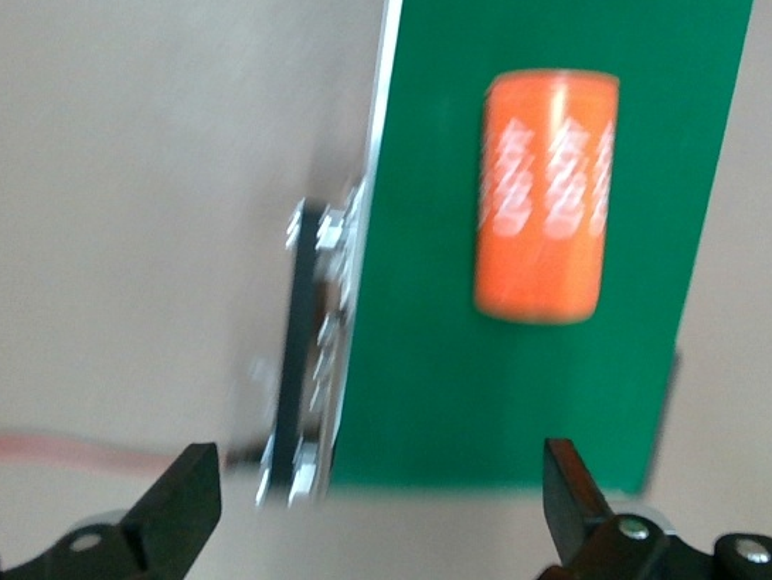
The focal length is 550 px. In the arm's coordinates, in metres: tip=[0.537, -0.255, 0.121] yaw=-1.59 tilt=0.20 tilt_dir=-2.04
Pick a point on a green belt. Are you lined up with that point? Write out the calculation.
Green belt: pixel (429, 324)
Going straight down, the gripper lands at: (366, 374)
Gap right in the picture ~ 0.027 m
Gap up in the picture ~ 0.019 m
Picture right, in the arm's axes = (cos(yaw), sin(yaw)) = (cos(-1.59), sin(-1.59)) = (-0.019, -1.000)
Picture up, in the arm's axes = (-sin(yaw), cos(yaw)) = (1.000, -0.019)
Move = gap right * picture right + gap up * picture up = 0.027 * (-0.019, -1.000) + 0.019 * (1.000, -0.019) = (0.018, -0.027) m
Target = tip + move = (0.537, -0.255) + (0.018, -0.027) = (0.555, -0.282) m
Length of the move = sqrt(0.018**2 + (-0.027)**2) = 0.032 m
Lined up (within 0.02 m)? 0.032 >= 0.02, so no
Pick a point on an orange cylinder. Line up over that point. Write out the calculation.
Orange cylinder: pixel (548, 213)
Going straight down, the gripper lands at: (366, 374)
Gap right in the picture ~ 0.068 m
Gap up in the picture ~ 0.064 m
Picture right, in the arm's axes = (cos(yaw), sin(yaw)) = (cos(-1.59), sin(-1.59)) = (-0.019, -1.000)
Picture up, in the arm's axes = (-sin(yaw), cos(yaw)) = (1.000, -0.019)
Move = gap right * picture right + gap up * picture up = 0.068 * (-0.019, -1.000) + 0.064 * (1.000, -0.019) = (0.063, -0.069) m
Target = tip + move = (0.537, -0.255) + (0.063, -0.069) = (0.600, -0.324) m
Length of the move = sqrt(0.063**2 + (-0.069)**2) = 0.093 m
Lined up to begin with (within 0.02 m)? 0.093 >= 0.02, so no
